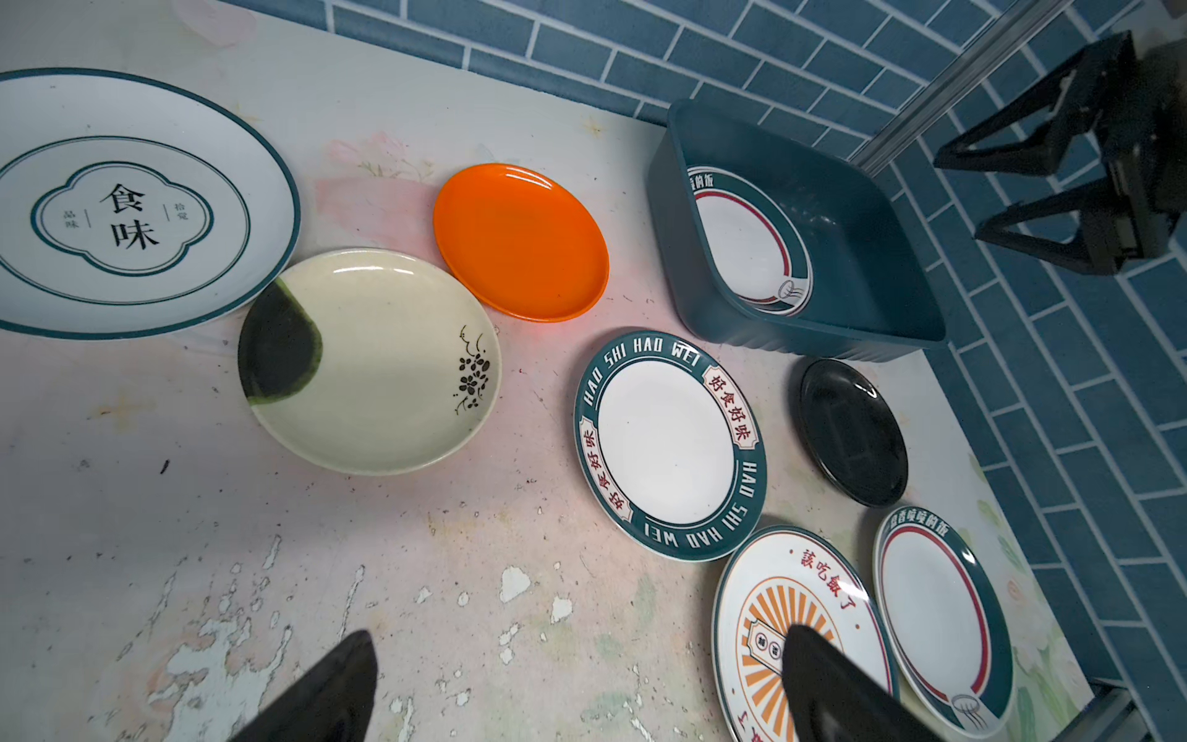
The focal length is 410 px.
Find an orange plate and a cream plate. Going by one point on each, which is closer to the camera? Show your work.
Orange plate: at (521, 243), depth ≈ 36.5 cm
Cream plate: at (368, 344), depth ≈ 28.5 cm
Depths: 28.5 < 36.5
Answer: cream plate
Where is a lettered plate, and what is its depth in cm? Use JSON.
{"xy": [665, 428], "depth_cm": 35.7}
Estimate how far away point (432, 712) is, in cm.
22.8
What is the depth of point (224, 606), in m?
0.211
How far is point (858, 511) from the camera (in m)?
0.421
